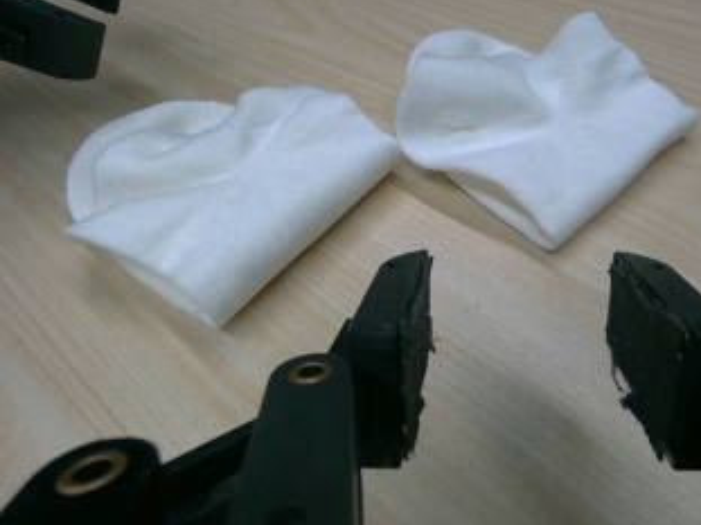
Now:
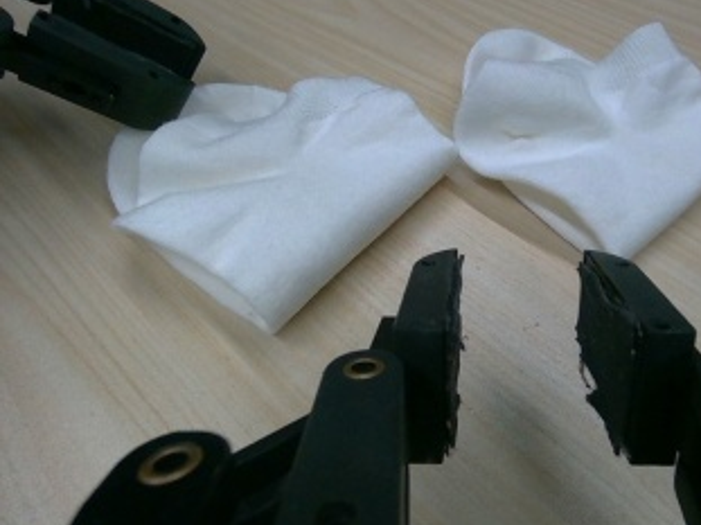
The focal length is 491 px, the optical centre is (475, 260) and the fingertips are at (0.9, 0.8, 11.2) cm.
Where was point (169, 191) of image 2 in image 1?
[119, 200]
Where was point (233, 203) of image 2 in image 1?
[179, 207]
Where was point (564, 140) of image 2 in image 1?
[505, 130]
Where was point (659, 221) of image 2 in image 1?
[597, 199]
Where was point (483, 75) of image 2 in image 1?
[418, 71]
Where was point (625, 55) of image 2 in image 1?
[561, 44]
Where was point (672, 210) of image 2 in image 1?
[610, 188]
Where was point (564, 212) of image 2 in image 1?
[503, 197]
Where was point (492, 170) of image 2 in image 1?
[432, 161]
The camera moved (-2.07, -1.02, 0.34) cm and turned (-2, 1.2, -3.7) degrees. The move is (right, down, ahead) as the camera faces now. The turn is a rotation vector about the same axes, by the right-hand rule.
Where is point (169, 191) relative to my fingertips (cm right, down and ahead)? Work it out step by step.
Match in image 1: (119, 200)
Lens distortion: small
Corrected for the turn = (119, 200) rotated by (2, -1.2, 3.7) degrees = (106, 158)
Shift in x = 106 − 169 = -63 px
Pixels from centre = 106 − 475 = -369 px
Depth = (focal length × move right − pixels from centre × move ahead) / shift = (491 × (-2.07) − (-369) × 0.34) / (-63) = (-1016.37 − (-125.46)) / (-63) = -890.91 / (-63) = 14.1 cm
Right of the camera = (x − centre x) × depth / focal length = (169 − 475) × 14.1 / 491 = -8.8 cm
Down from the camera = (y − centre y) × depth / focal length = (191 − 260) × 14.1 / 491 = -2.0 cm
Offset = (right, down, depth) − fingertips = (-8.8, -2.0, 14.1) − (0.9, 0.8, 11.2) = (-9.7, -2.8, 2.9) cm
Would closing now pinch that exact spot? no
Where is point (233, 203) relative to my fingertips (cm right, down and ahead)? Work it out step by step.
Match in image 1: (179, 207)
Lens distortion: small
Corrected for the turn = (179, 207) rotated by (2, -1.2, 3.7) degrees = (168, 169)
Shift in x = 168 − 233 = -65 px
Pixels from centre = 168 − 475 = -307 px
Depth = (focal length × move right − pixels from centre × move ahead) / shift = (491 × (-2.07) − (-307) × 0.34) / (-65) = (-1016.37 − (-104.38)) / (-65) = -911.99 / (-65) = 14.0 cm
Right of the camera = (x − centre x) × depth / focal length = (233 − 475) × 14.0 / 491 = -6.9 cm
Down from the camera = (y − centre y) × depth / focal length = (203 − 260) × 14.0 / 491 = -1.6 cm
Offset = (right, down, depth) − fingertips = (-6.9, -1.6, 14.0) − (0.9, 0.8, 11.2) = (-7.8, -2.4, 2.8) cm
Would closing now pinch that exact spot? no
